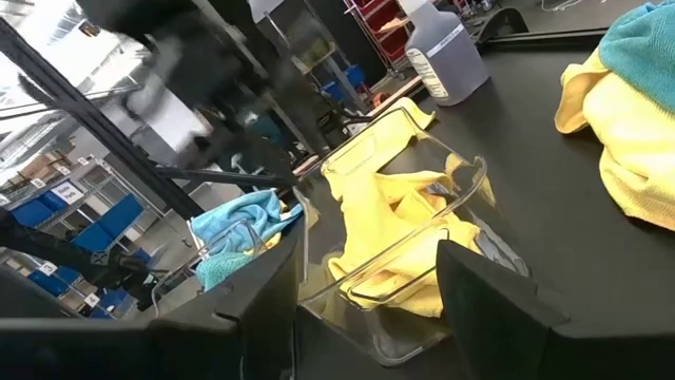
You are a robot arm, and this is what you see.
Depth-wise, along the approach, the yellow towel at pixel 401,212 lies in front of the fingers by 179 millimeters.
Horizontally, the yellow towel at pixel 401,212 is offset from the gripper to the right.
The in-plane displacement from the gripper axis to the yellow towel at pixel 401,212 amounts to 45 millimeters right and 66 millimeters down.
